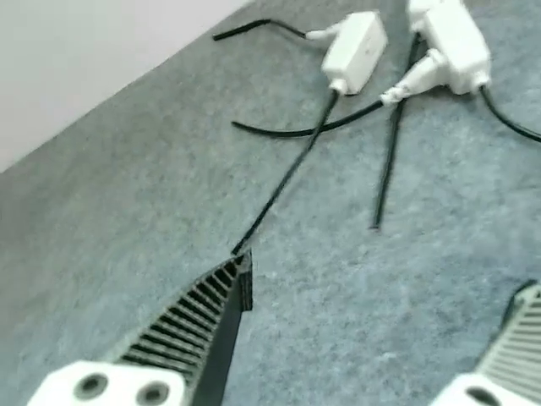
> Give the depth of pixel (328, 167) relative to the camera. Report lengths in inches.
roughly 10 inches
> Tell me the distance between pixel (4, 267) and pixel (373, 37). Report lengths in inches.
roughly 16 inches
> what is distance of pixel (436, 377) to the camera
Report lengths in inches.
roughly 7 inches
